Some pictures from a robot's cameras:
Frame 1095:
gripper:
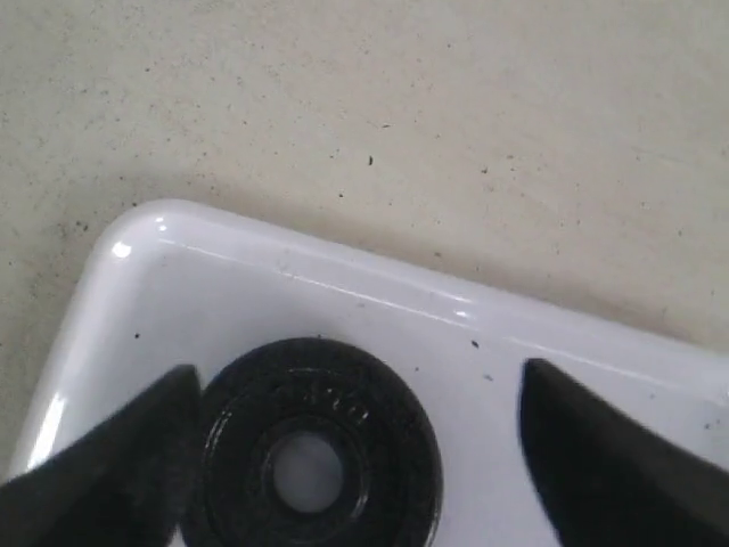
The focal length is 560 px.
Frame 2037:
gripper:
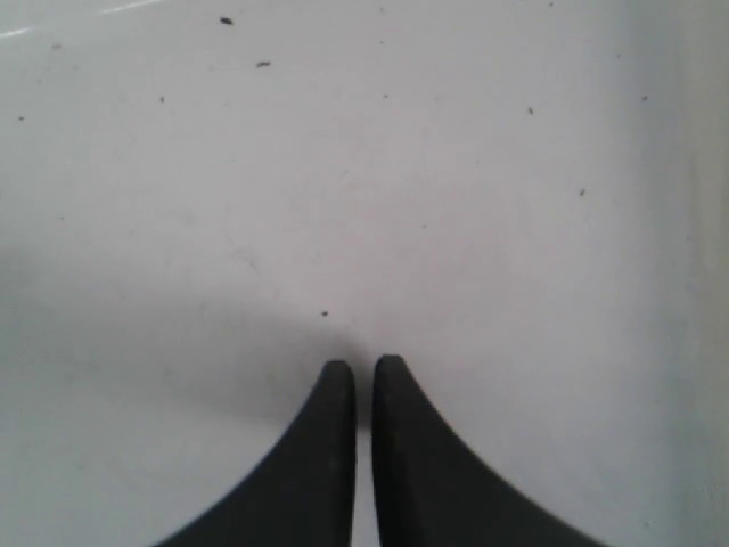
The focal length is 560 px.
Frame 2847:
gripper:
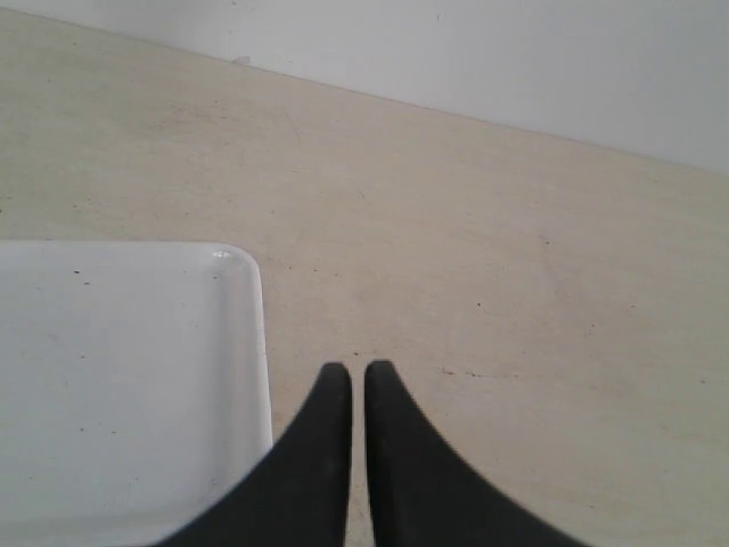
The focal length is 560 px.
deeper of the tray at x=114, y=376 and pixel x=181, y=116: Pixel x=181, y=116.
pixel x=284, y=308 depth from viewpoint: 0.36 metres.
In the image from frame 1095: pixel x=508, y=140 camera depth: 0.23 metres.
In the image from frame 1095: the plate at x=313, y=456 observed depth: 0.20 metres.
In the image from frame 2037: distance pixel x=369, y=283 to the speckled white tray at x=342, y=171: 0.03 metres.
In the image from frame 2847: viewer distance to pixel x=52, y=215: 0.39 metres.
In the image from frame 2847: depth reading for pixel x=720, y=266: 0.50 metres.
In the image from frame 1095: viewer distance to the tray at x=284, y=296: 0.22 metres.
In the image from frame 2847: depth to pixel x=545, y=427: 0.33 metres.
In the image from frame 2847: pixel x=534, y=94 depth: 0.64 metres.
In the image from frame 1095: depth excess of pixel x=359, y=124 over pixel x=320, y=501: 0.04 metres.
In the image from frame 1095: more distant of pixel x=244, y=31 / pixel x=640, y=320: Pixel x=244, y=31.
